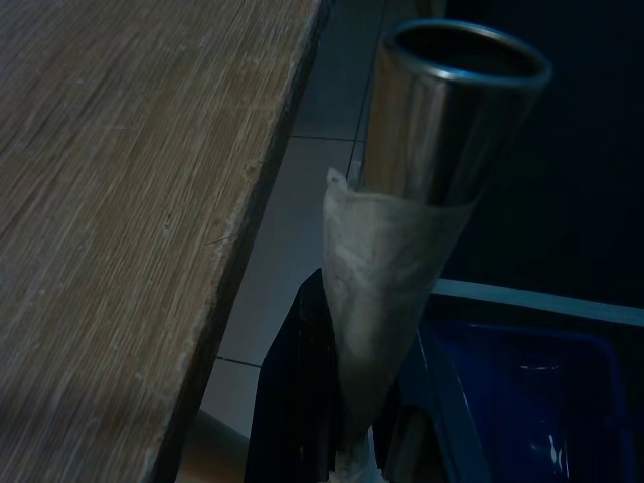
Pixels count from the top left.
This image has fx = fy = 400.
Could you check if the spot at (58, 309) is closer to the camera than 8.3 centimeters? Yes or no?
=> No.
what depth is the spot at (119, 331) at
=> Its depth is about 10.2 centimeters.
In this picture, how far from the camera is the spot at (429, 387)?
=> Depth: 6.6 centimeters.
